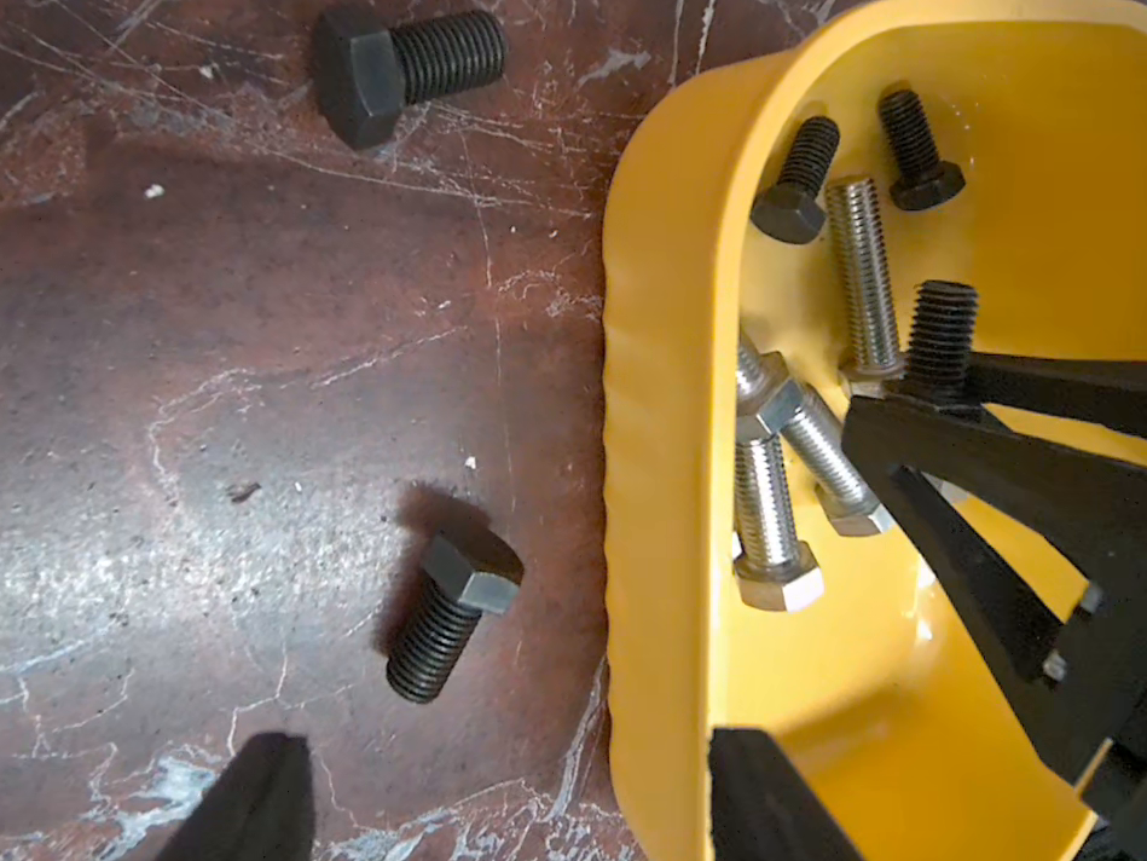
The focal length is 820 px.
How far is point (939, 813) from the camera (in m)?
0.267
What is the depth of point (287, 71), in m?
0.176
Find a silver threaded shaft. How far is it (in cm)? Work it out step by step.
Location: (855, 208)
Opposite edges: (849, 177), (877, 371)
Size in the image = √((877 − 849)² + (371 − 177)²) = 196 px
Physical size ≈ 5.6 cm
Depth = focal length × physical size ÷ size in the image = 820 × 5.6 ÷ 196 = 23.4 cm
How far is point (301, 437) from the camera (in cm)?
19.2
